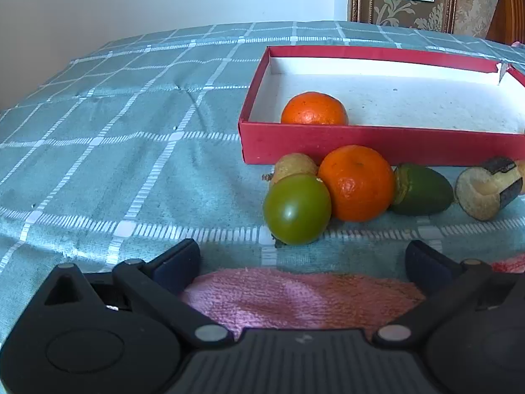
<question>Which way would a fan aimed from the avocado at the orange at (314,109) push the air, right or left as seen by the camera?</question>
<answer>Left.</answer>
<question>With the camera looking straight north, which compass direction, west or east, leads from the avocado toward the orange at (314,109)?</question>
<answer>West.</answer>
